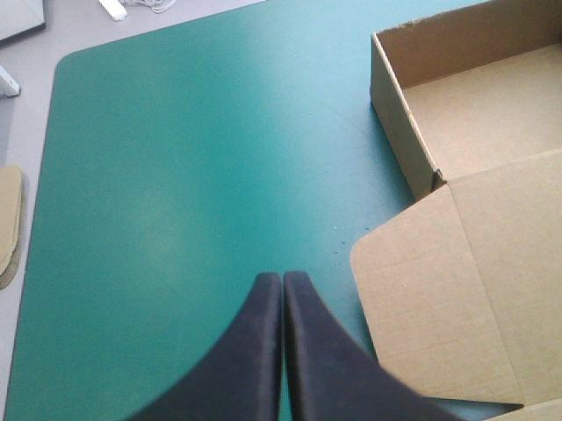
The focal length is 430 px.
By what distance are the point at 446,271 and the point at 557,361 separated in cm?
10.4

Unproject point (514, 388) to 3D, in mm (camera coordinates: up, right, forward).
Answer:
(-153, 181, 335)

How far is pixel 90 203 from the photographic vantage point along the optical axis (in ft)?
1.813

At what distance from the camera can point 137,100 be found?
63.1 cm

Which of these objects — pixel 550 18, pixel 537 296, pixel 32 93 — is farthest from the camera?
pixel 32 93

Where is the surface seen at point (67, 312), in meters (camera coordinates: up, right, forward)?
(-0.136, -0.231, 0.482)

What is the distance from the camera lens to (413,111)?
0.523 m

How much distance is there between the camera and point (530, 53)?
1.740ft

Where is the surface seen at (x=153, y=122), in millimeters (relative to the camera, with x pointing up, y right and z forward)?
(93, -172, 603)

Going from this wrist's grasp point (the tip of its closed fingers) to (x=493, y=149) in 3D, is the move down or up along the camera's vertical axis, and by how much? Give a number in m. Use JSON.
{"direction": "up", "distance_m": 0.075}

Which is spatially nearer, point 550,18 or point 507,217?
point 507,217

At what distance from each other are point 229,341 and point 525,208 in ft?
1.078

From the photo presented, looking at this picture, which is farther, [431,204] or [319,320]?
[431,204]

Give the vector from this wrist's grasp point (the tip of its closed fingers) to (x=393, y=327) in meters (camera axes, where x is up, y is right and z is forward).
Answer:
(-0.080, 0.092, 0.232)

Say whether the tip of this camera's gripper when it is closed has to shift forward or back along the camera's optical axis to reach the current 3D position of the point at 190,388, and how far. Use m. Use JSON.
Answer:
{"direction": "back", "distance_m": 0.053}

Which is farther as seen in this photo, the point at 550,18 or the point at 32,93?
the point at 32,93

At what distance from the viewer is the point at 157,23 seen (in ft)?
6.601

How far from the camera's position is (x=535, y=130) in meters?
0.478

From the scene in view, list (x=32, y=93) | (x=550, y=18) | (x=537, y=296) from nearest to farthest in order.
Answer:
(x=537, y=296)
(x=550, y=18)
(x=32, y=93)

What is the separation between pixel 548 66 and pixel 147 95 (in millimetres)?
519

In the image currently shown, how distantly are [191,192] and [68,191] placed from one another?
17.2cm

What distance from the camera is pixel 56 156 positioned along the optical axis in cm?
60.7

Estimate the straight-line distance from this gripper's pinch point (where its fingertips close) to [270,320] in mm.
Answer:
30

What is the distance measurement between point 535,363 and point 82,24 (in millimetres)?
2321

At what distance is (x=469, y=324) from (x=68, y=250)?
440 millimetres

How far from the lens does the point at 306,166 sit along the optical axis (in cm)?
51.6

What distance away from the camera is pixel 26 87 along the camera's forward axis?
196.0 cm
